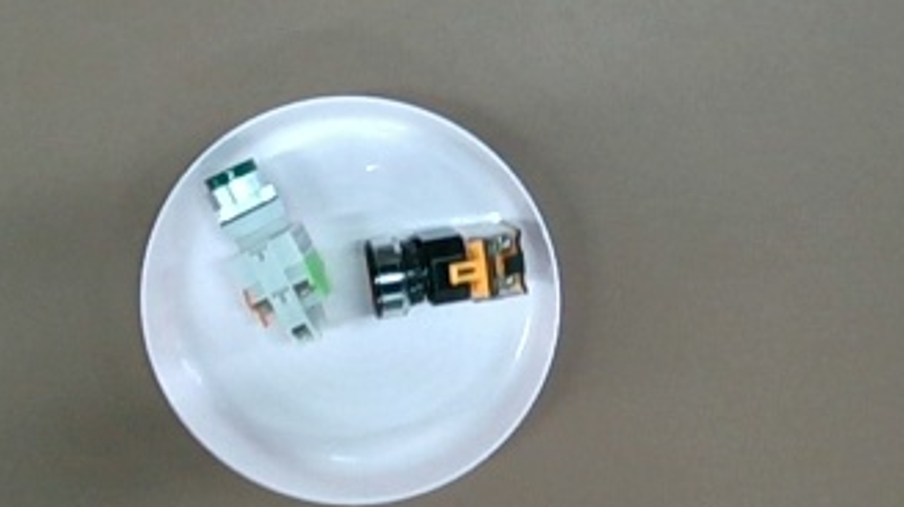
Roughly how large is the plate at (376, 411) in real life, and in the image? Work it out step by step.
Physical span ≈ 18.4 cm
Opposite edges: (141, 300), (558, 300)
Span in pixels = 558 - 141 = 417 px
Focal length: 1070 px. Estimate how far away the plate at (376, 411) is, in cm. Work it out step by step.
Distance = focal length × physical span / span in pixels = 1070 × 18.4 / 417 = 47.2 cm
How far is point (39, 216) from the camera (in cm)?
47.3
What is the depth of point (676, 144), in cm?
48.8
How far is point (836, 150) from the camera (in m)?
0.494
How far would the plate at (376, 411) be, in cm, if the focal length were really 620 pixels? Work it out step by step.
Distance = focal length × physical span / span in pixels = 620 × 18.4 / 417 = 27.4 cm
